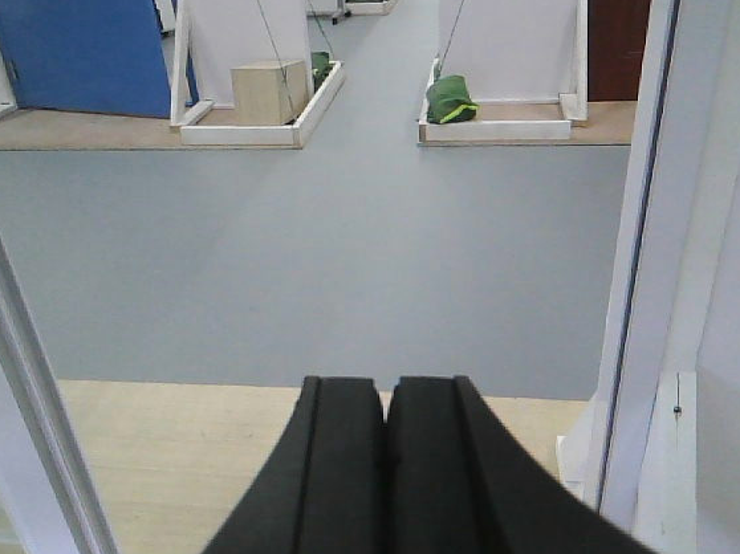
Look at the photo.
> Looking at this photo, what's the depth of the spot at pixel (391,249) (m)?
2.03 metres
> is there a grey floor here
yes
